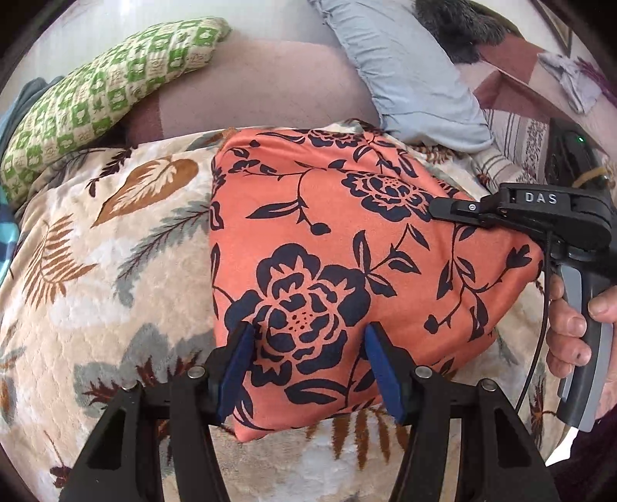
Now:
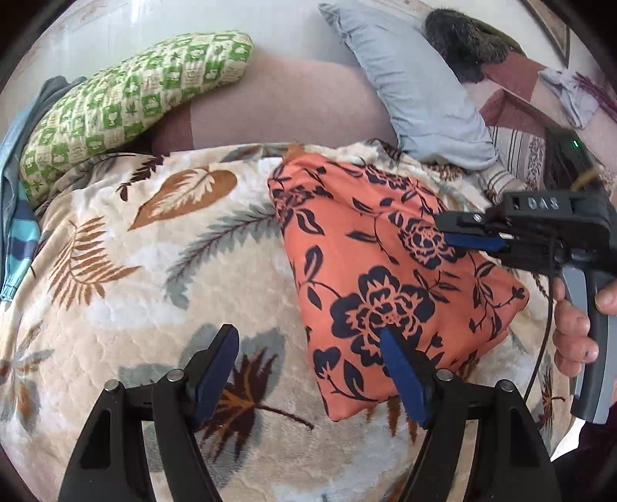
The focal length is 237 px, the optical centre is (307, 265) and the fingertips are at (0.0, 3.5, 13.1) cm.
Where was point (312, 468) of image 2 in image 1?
[240, 482]
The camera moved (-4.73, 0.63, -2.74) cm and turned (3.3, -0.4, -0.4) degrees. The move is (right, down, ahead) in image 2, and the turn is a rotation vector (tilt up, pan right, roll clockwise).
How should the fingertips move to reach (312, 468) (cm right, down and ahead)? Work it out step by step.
Match in image 1: (240, 482)
Lens distortion: too large to triangulate
Estimated depth ≈ 12.1 cm
Right of the camera ≈ 0.4 cm
Down from the camera ≈ 14.3 cm
From the fingertips = (right, down, depth) - fingertips = (0.4, 14.3, 12.1) - (0.0, 3.5, 13.1) = (0.4, 10.8, -1.0) cm
If I closed now, would that point be between the fingertips? no
